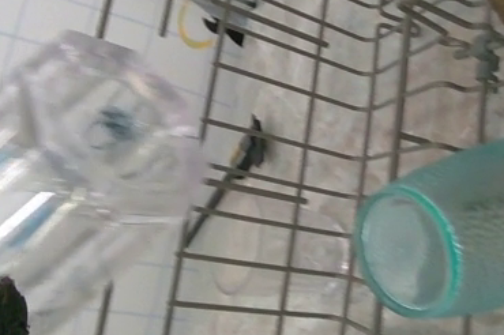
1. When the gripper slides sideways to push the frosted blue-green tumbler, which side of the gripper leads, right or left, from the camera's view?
right
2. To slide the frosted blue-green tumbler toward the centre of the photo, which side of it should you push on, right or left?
right
